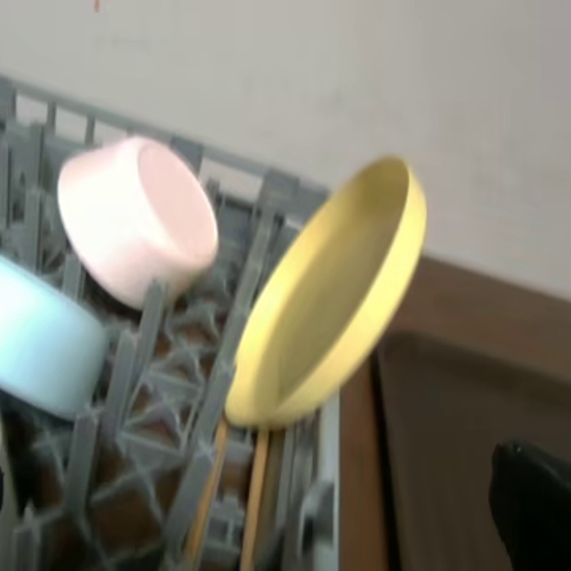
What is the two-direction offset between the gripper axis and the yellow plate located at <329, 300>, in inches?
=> 2.2 in to the right; 3.2 in down
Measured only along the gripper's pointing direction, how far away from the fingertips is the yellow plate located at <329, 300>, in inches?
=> approx. 8.7 in
